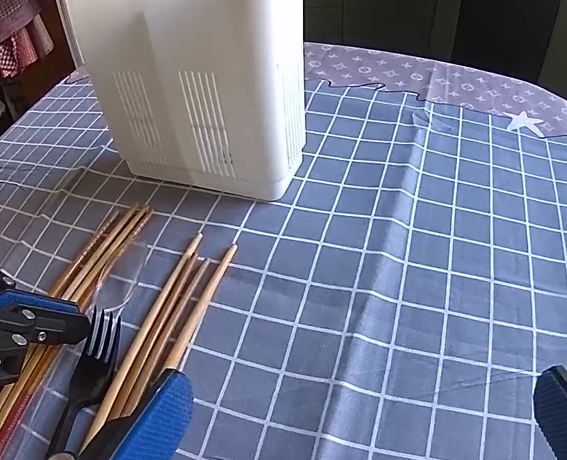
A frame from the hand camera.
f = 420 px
farther item, the point at x=170, y=415 vs the point at x=442, y=349 = the point at x=442, y=349
the point at x=120, y=306 z-depth = 9.4 inches
the point at x=139, y=122 distance from viewpoint = 10.4 inches
